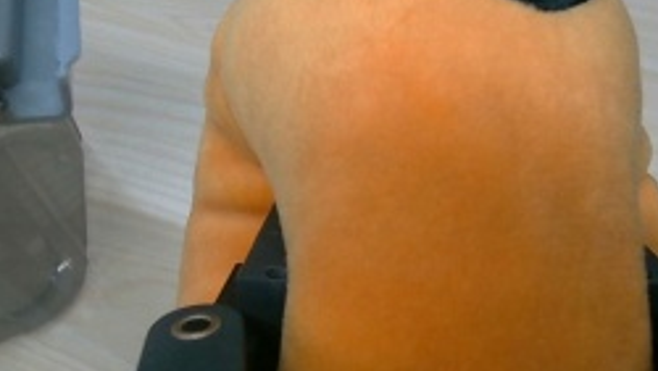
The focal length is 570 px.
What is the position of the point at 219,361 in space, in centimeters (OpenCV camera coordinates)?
(-1.2, 2.0, 6.5)

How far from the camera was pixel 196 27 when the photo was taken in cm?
36.8

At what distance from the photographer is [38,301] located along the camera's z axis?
257 mm

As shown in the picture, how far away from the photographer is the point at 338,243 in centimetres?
6.7

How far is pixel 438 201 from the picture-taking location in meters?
0.06

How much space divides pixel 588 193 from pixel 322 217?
0.103 feet

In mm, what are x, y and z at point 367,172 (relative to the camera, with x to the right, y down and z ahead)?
(5, -1, 65)

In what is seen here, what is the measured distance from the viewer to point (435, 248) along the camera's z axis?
6.4cm

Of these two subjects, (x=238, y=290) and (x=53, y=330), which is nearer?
(x=238, y=290)

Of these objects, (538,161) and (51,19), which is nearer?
(538,161)

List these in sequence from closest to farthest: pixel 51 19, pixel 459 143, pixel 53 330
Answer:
pixel 459 143, pixel 51 19, pixel 53 330

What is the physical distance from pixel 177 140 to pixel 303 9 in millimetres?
251

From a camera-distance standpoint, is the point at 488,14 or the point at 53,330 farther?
the point at 53,330

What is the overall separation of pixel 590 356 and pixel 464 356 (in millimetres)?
15

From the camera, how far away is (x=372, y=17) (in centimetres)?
6.6

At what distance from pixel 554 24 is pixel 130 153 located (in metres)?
0.27

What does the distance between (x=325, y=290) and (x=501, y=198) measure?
0.02 meters

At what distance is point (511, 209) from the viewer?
63mm

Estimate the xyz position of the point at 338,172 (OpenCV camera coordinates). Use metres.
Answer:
(0.001, -0.001, 0.067)

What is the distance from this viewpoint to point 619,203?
0.07 metres

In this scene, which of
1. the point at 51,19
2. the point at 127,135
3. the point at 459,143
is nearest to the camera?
the point at 459,143

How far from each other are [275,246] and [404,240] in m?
0.03

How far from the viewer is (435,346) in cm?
6.4
